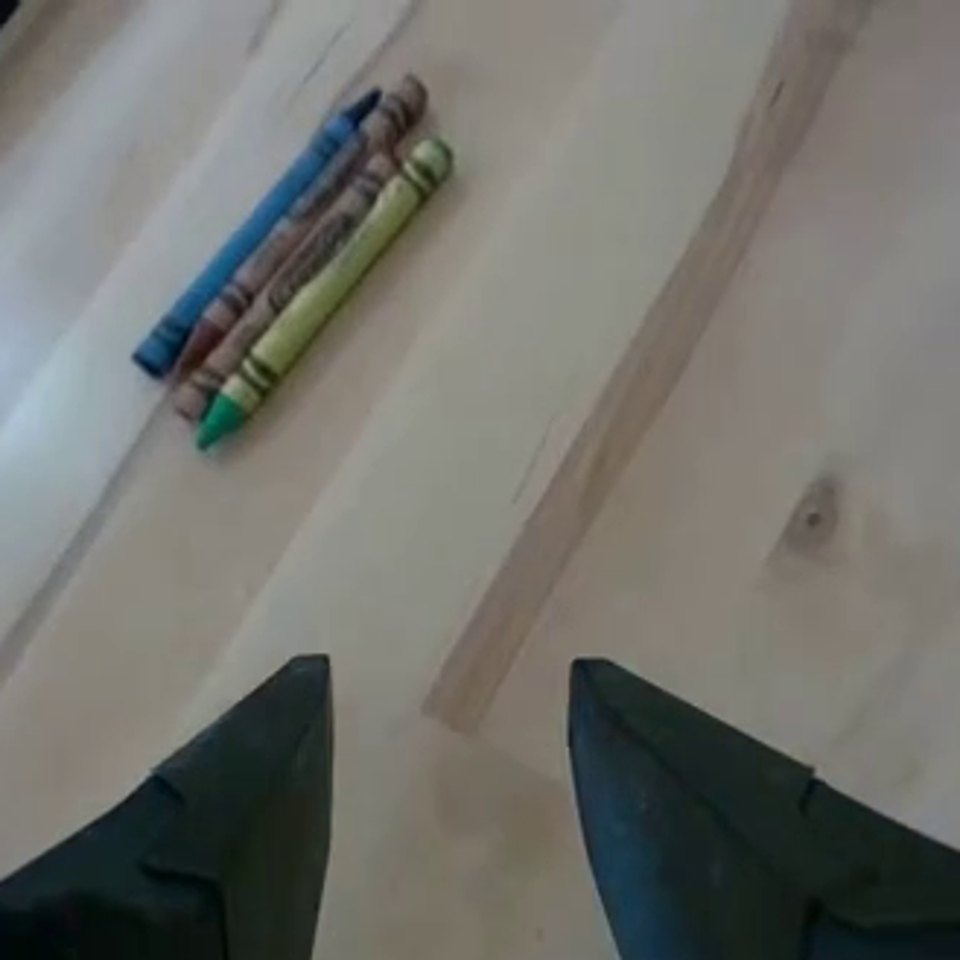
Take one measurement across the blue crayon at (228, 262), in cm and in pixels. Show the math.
Physical size ~ 8.6 cm
Opposite edges: (146, 368), (356, 99)
Apparent size = sqrt((356 - 146)**2 + (368 - 99)**2) = 341 px
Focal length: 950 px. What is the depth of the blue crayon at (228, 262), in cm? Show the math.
Distance = focal length * physical size / apparent size = 950 * 8.6 / 341 = 24.0 cm
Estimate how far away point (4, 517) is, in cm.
23.1
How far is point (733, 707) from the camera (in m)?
0.169
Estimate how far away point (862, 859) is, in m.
0.062
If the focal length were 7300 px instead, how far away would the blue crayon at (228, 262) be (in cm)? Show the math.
Distance = focal length * physical size / apparent size = 7300 * 8.6 / 341 = 184.1 cm
